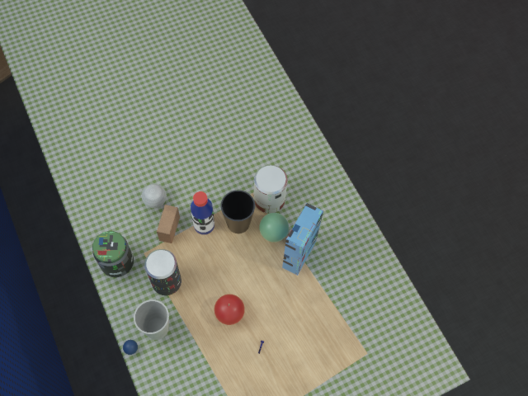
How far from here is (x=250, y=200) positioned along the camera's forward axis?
150.0 centimetres

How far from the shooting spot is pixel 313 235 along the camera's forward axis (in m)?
1.43

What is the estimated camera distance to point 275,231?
1.50 metres

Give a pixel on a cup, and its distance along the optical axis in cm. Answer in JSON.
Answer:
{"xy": [152, 318], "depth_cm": 145.9}

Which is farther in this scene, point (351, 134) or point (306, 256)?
point (351, 134)

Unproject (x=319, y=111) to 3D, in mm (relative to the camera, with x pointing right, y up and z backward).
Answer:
(219, 339, -2654)

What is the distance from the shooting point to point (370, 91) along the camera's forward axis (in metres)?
2.70

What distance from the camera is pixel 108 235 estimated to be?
56.60 inches

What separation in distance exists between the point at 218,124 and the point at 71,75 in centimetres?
40.8

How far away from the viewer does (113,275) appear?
4.864 ft

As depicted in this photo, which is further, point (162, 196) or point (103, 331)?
point (103, 331)

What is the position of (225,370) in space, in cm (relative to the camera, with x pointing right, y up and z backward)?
(-8.1, -36.4, -141.9)

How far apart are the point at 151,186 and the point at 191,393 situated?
468 millimetres

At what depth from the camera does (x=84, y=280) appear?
2.34 metres

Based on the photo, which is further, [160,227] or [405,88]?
[405,88]

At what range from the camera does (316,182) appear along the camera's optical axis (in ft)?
5.30

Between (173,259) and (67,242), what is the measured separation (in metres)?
1.12

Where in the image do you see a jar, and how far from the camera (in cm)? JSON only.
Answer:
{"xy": [112, 254], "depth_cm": 141.9}

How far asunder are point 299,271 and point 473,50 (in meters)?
1.71
